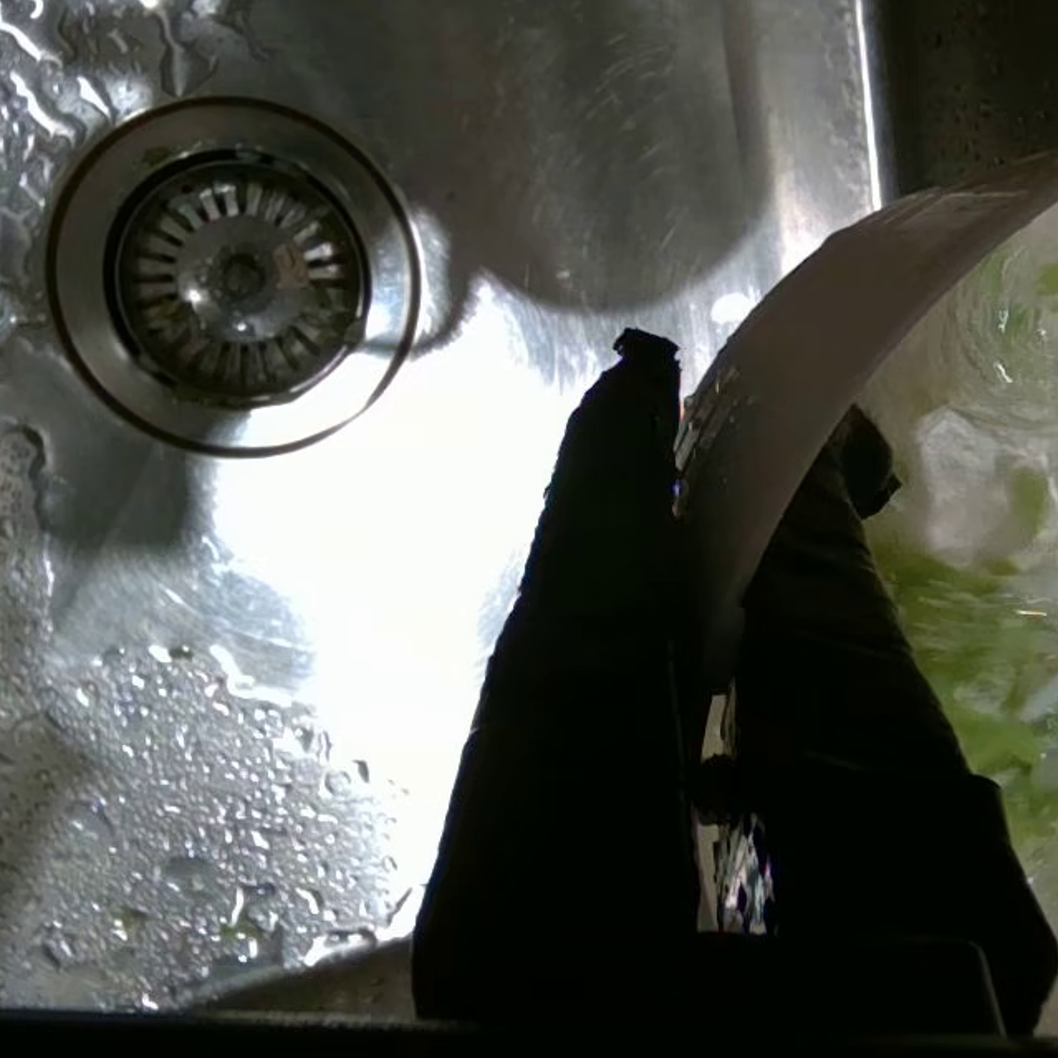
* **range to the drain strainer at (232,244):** 35.5 centimeters
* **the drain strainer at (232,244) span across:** 11.5 centimeters
